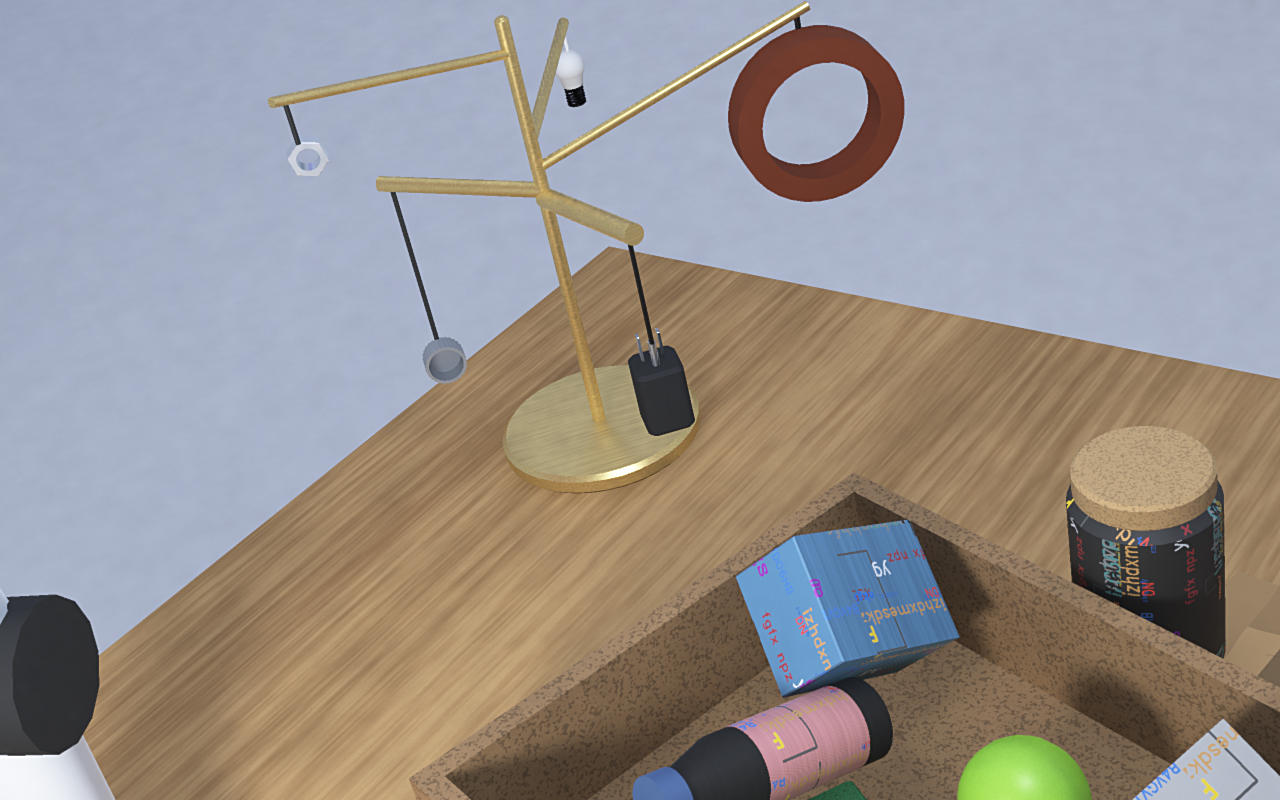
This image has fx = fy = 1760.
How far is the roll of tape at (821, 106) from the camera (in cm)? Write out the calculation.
Physical size: about 10.6 cm
Opposite edges: (753, 175), (877, 51)
Apparent size = sqrt((877 - 753)^2 + (175 - 51)^2) = 175 px
Distance = focal length * physical size / apparent size = 1760 * 10.6 / 175 = 106.6 cm
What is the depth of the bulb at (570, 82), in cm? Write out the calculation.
Physical size: about 4.0 cm
Opposite edges: (569, 50), (571, 106)
Apparent size = sqrt((571 - 569)^2 + (106 - 50)^2) = 56 px
Distance = focal length * physical size / apparent size = 1760 * 4.0 / 56 = 125.7 cm
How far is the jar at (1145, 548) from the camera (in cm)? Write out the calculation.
Physical size: about 9.5 cm
Opposite edges: (1144, 426), (1146, 619)
Apparent size = sqrt((1146 - 1144)^2 + (619 - 426)^2) = 193 px
Distance = focal length * physical size / apparent size = 1760 * 9.5 / 193 = 86.6 cm
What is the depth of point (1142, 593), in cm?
85.3
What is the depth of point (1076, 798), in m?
0.78
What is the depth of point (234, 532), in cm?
225.3
